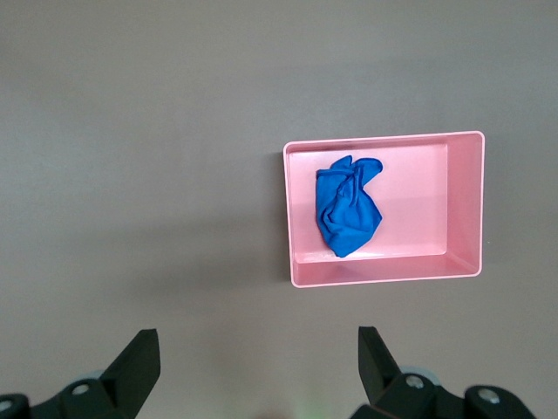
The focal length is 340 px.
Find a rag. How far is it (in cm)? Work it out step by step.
Position in the image: (346, 205)
Edges: (347, 255), (349, 155)
Span in pixels = √((349 − 347)² + (255 − 155)²) = 100 px
True span ≈ 18.8 cm
Distance from the camera = focal length × true span / span in pixels = 340 × 18.8 / 100 = 63.9 cm
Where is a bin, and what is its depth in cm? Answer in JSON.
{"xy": [462, 209], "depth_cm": 59.8}
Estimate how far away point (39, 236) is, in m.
0.658
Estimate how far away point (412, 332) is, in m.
0.683
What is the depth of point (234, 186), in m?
0.639
